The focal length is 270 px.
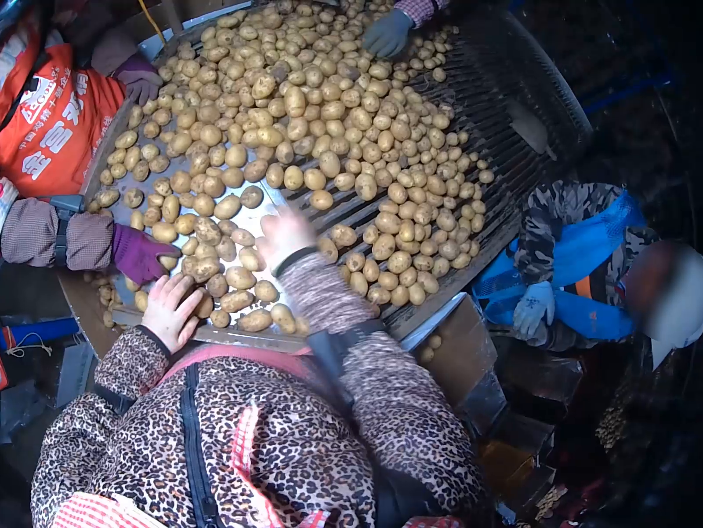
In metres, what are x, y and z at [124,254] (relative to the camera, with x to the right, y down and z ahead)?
(-0.387, -0.019, 0.343)

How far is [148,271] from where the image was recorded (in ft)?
1.274

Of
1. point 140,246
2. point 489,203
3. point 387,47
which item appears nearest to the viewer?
point 140,246

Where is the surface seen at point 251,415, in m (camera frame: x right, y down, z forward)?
(-0.074, 0.117, 0.174)

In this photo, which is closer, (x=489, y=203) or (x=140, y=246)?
(x=140, y=246)

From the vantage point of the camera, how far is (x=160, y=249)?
397 millimetres

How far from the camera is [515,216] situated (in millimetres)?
741

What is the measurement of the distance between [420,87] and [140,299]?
2.936 ft

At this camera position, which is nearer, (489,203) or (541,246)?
(541,246)

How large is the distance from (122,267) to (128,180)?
0.225 m

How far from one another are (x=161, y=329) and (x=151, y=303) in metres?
0.050

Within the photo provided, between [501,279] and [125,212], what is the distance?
3.262 feet

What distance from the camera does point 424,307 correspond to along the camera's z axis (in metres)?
0.577

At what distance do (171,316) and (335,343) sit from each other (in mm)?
269

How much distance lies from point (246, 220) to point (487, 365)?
70.1 cm

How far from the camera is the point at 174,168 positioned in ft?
1.531

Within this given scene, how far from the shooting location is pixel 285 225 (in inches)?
16.56

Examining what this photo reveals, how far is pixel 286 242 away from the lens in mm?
414

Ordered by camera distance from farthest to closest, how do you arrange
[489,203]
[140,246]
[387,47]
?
[489,203] → [387,47] → [140,246]

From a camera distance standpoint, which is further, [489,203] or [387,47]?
[489,203]

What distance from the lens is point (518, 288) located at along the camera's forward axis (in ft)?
2.239

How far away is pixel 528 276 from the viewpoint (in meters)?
0.564

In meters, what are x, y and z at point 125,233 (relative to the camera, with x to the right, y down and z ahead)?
(-0.387, -0.056, 0.345)
